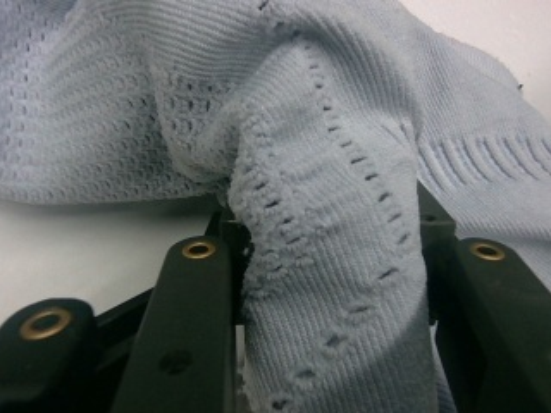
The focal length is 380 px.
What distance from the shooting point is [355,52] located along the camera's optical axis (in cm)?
8.2

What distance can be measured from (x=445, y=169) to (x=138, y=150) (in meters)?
0.084

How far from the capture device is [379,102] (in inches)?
3.34

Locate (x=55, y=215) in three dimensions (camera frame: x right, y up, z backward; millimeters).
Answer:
(-57, -2, -99)

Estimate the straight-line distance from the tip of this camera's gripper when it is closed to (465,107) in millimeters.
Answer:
52

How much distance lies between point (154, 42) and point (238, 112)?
28 millimetres

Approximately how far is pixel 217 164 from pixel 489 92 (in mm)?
86

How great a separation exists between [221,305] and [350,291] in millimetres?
25

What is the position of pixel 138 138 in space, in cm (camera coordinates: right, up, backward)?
(-3.6, 1.8, -10.1)

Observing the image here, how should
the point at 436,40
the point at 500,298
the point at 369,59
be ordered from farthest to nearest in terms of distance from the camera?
the point at 436,40 → the point at 369,59 → the point at 500,298

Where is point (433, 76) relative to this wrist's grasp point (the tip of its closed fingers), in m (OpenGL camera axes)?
(0.036, 0.034, 0.000)

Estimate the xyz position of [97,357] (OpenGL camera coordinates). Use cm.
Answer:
(-2.9, -2.5, -6.3)

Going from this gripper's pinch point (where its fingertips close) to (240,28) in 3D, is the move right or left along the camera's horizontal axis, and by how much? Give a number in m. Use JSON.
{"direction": "left", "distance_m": 0.019}

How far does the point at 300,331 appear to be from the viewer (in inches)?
2.84

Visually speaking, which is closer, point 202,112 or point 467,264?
point 467,264

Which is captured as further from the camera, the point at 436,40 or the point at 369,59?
the point at 436,40

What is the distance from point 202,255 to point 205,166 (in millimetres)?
28

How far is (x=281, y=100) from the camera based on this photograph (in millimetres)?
81

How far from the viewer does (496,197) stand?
3.86 inches

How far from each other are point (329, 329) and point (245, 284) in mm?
19

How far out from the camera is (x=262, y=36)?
0.274 ft

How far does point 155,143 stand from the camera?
0.336 ft

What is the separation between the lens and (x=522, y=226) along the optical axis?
93 mm

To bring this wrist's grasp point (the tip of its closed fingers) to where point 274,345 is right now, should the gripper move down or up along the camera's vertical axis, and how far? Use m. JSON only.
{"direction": "down", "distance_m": 0.032}

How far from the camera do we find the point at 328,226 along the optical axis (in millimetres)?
72

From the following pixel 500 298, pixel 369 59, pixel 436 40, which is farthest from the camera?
pixel 436 40

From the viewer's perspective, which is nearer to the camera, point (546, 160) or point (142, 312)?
point (142, 312)
